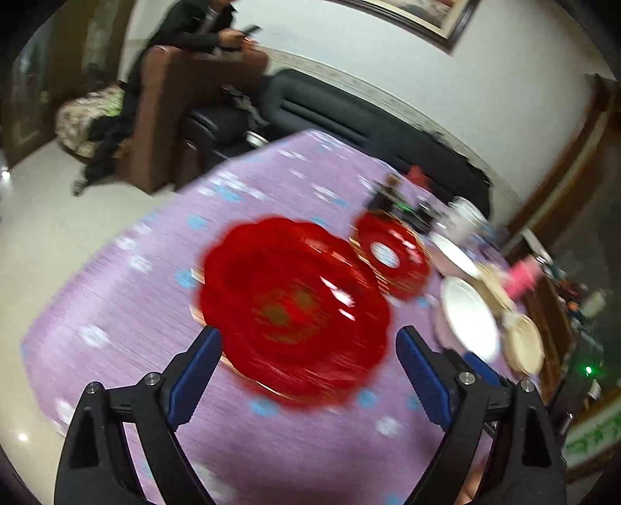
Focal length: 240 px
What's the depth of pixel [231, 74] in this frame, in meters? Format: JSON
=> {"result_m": 1.078}
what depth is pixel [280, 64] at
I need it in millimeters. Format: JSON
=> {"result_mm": 1342}
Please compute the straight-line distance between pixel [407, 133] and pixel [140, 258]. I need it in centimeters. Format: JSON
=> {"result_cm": 159.4}
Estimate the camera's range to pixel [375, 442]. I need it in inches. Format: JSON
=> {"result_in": 7.4}
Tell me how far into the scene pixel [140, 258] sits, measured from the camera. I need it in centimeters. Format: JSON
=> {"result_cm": 20.9}
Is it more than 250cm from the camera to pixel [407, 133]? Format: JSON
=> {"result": false}
